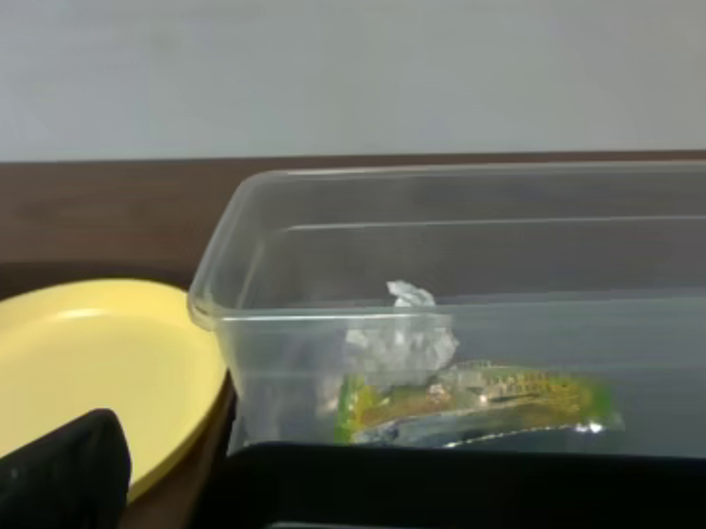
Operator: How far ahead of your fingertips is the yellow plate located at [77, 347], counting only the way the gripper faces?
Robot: Around 23.3 cm
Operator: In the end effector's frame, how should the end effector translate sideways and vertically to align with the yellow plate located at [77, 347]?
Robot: 20.5 cm to the left; 14.1 cm down
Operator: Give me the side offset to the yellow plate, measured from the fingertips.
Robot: 20.5 cm to the left
